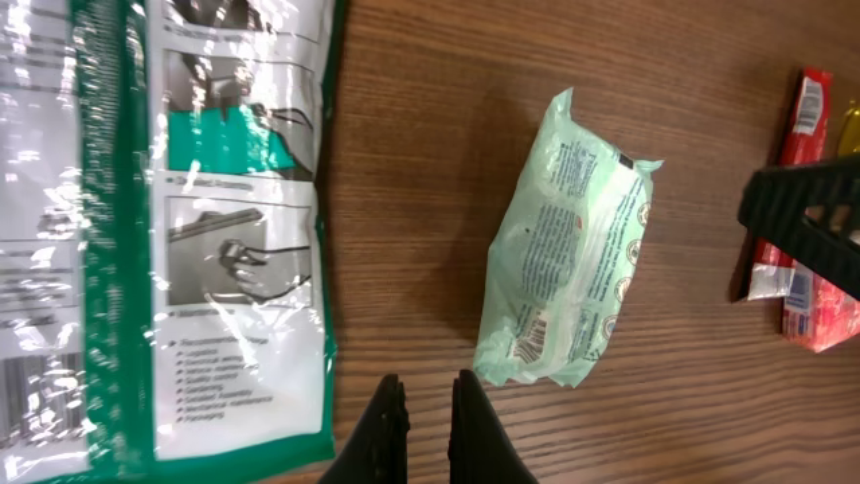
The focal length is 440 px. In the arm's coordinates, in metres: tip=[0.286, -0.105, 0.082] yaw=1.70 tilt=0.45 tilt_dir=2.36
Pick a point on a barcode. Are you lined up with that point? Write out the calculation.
Barcode: at (43, 410)
Going straight down, the gripper lands at: (345, 281)
Offset right in the picture ≈ -0.102 m
Offset up in the picture ≈ -0.031 m
Picture right, in the arm's axes = (cos(yaw), sin(yaw)) = (cos(1.70), sin(1.70)) = (-0.129, 0.992)
Picture up, in the arm's axes = (-sin(yaw), cos(yaw)) = (-0.992, -0.129)
Move = offset right × picture right + offset up × picture up = -0.102 × (-0.129, 0.992) + (-0.031) × (-0.992, -0.129) = (0.044, -0.097) m
Target = tip + move = (0.286, -0.105) + (0.044, -0.097) = (0.330, -0.202) m
Length of the move = √(0.044² + (-0.097)²) = 0.107 m
Lined up (within 0.02 m)? 0.107 ≥ 0.02, so no
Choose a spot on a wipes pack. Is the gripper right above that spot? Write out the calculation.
Wipes pack: at (566, 246)
Going straight down, the gripper lands at: (345, 281)
Offset right in the picture ≈ 0.092 m
Offset up in the picture ≈ 0.014 m
Picture right, in the arm's axes = (cos(yaw), sin(yaw)) = (cos(1.70), sin(1.70)) = (-0.129, 0.992)
Picture up, in the arm's axes = (-sin(yaw), cos(yaw)) = (-0.992, -0.129)
Move = offset right × picture right + offset up × picture up = 0.092 × (-0.129, 0.992) + 0.014 × (-0.992, -0.129) = (-0.026, 0.089) m
Target = tip + move = (0.286, -0.105) + (-0.026, 0.089) = (0.260, -0.016) m
Length of the move = √((-0.026)² + 0.089²) = 0.093 m
Lined up (within 0.02 m)? 0.093 ≥ 0.02, so no
